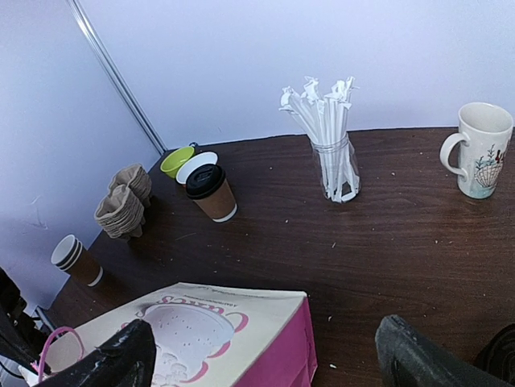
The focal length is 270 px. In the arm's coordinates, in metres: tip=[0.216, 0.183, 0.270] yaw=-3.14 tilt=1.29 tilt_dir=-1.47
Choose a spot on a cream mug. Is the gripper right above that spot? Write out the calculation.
Cream mug: at (479, 148)
Spot straight below the gripper: below the picture
Offset right in the picture ≈ 0.275 m
Offset up in the picture ≈ 0.235 m
Picture right, in the arm's axes = (cos(yaw), sin(yaw)) = (cos(-3.14), sin(-3.14)) = (-1.000, -0.002)
Picture up, in the arm's axes = (-sin(yaw), cos(yaw)) = (0.002, -1.000)
Move = offset right × picture right + offset up × picture up = 0.275 × (-1.000, -0.002) + 0.235 × (0.002, -1.000) = (-0.275, -0.236) m
Target = tip + move = (0.216, 0.183) + (-0.275, -0.236) = (-0.059, -0.053) m
Distance to move = √((-0.275)² + (-0.236)²) = 0.362 m
Lined up (within 0.02 m)? 0.362 ≥ 0.02, so no
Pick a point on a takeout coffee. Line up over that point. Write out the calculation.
Takeout coffee: at (211, 193)
Spot straight below the gripper: below the picture
Offset right in the picture ≈ -0.167 m
Offset up in the picture ≈ 0.349 m
Picture right, in the arm's axes = (cos(yaw), sin(yaw)) = (cos(-3.14), sin(-3.14)) = (-1.000, -0.002)
Picture up, in the arm's axes = (-sin(yaw), cos(yaw)) = (0.002, -1.000)
Move = offset right × picture right + offset up × picture up = -0.167 × (-1.000, -0.002) + 0.349 × (0.002, -1.000) = (0.168, -0.349) m
Target = tip + move = (0.216, 0.183) + (0.168, -0.349) = (0.384, -0.166) m
Distance to move = √(0.168² + (-0.349)²) = 0.387 m
Lined up already (within 0.02 m)? 0.387 ≥ 0.02, so no
